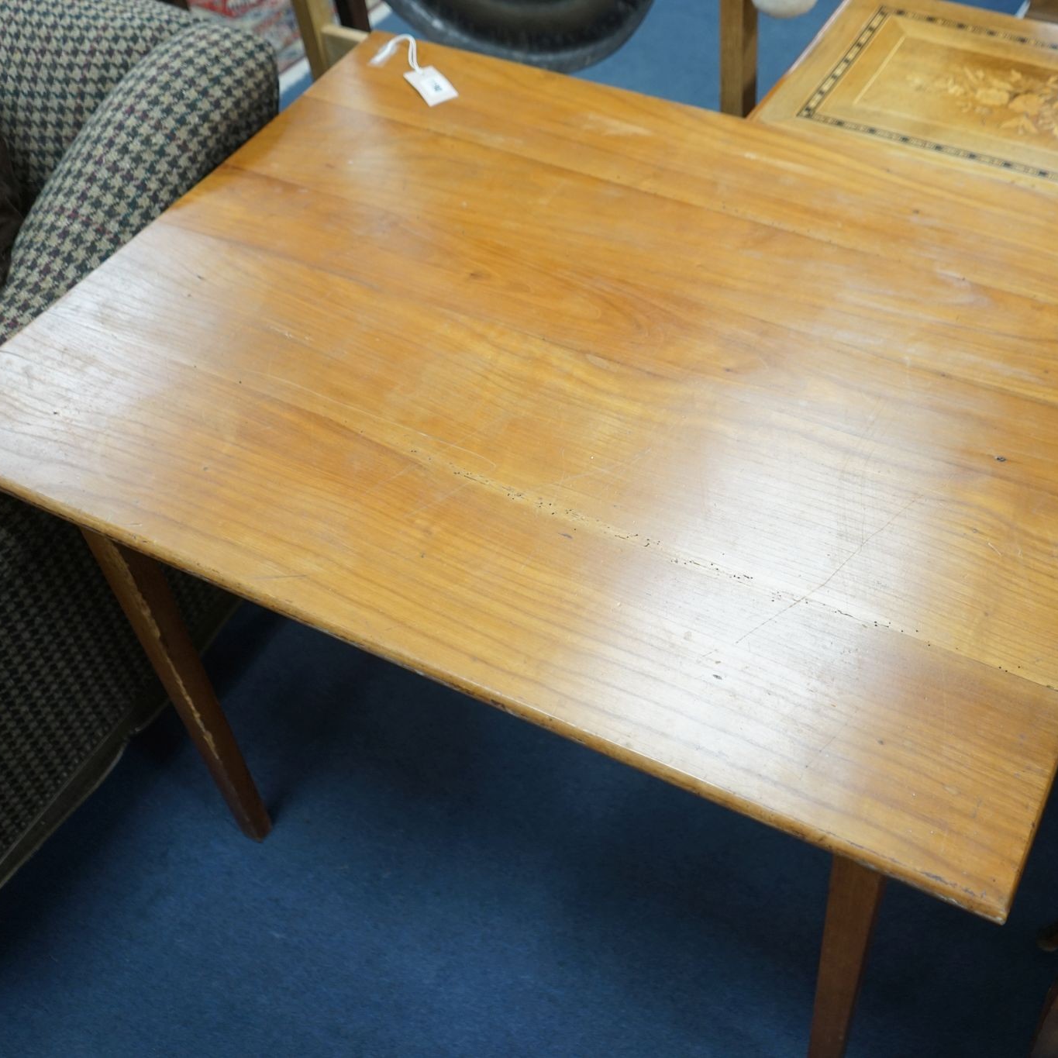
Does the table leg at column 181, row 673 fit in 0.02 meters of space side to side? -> no
